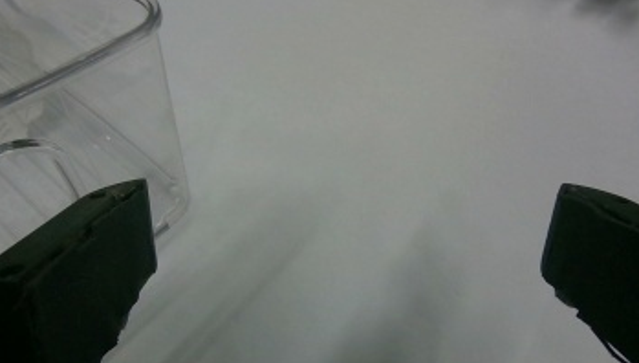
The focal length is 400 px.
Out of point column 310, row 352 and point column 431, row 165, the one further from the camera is point column 431, row 165.
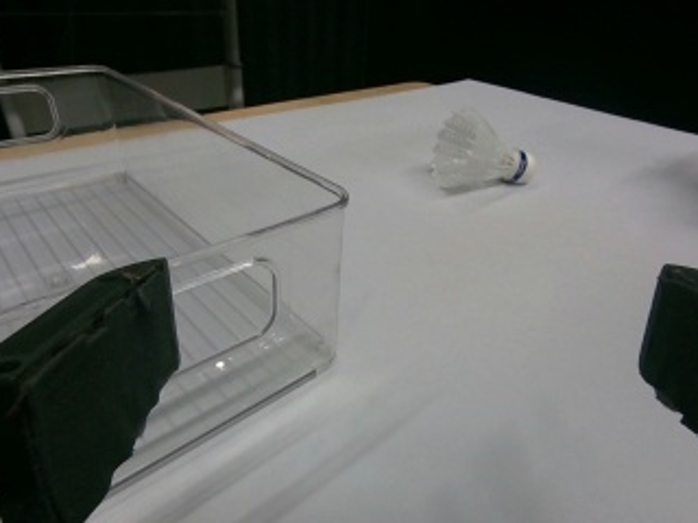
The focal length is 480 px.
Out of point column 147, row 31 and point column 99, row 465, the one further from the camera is point column 147, row 31.
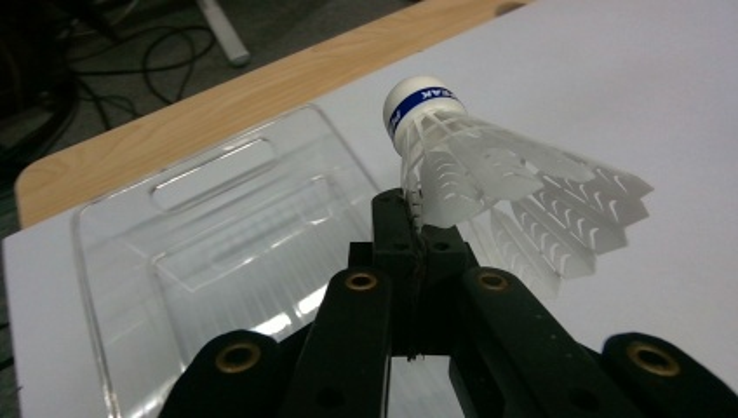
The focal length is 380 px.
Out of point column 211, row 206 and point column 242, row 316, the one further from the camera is point column 211, row 206.
